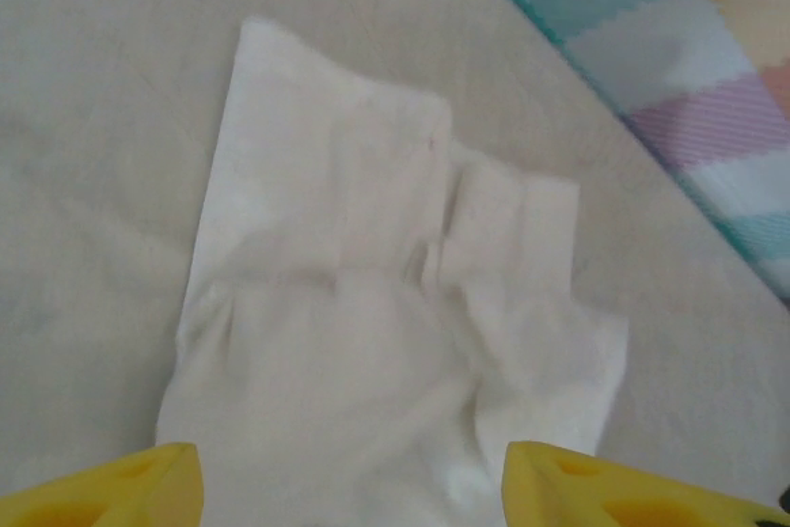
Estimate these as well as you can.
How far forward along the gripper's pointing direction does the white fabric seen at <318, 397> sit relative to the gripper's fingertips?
10.5cm

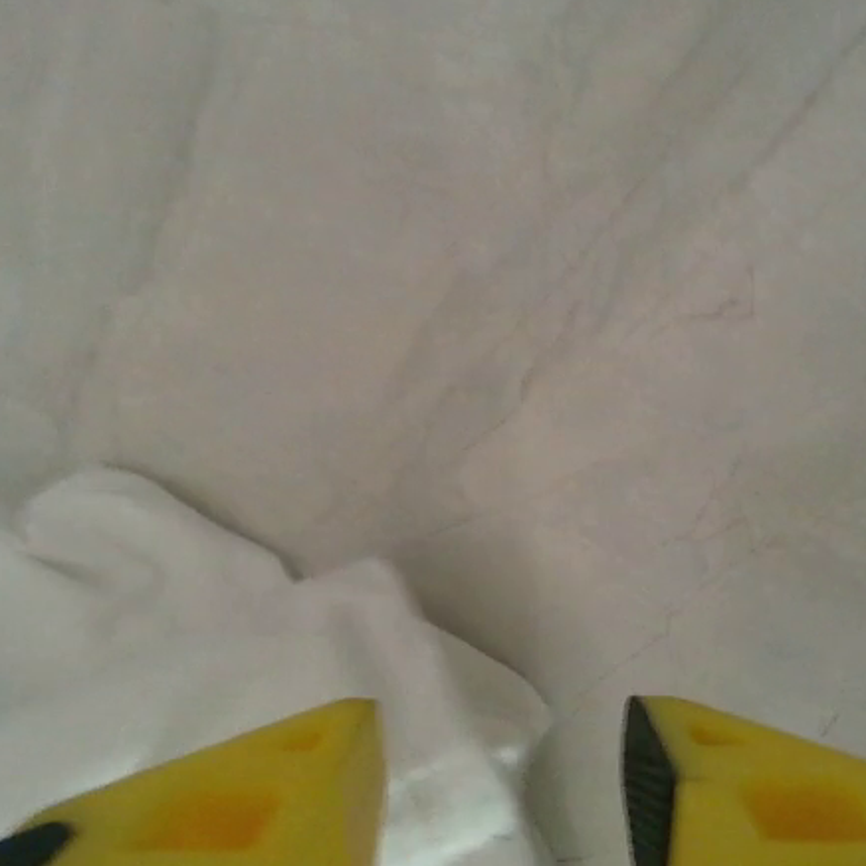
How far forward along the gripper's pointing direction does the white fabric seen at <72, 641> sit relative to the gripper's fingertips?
14.0cm

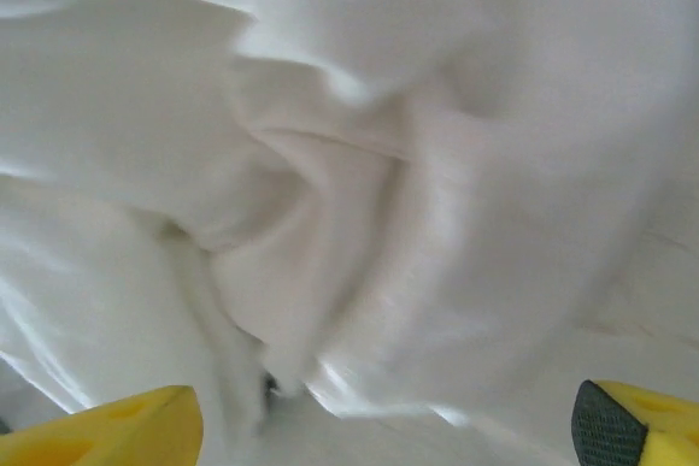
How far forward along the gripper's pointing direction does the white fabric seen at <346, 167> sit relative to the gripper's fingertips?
6.7cm

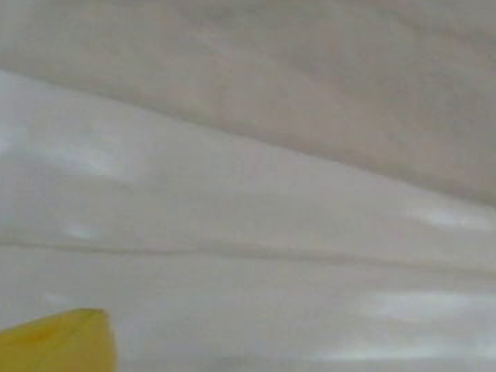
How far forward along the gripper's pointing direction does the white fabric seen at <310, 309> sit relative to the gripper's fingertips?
11.2cm

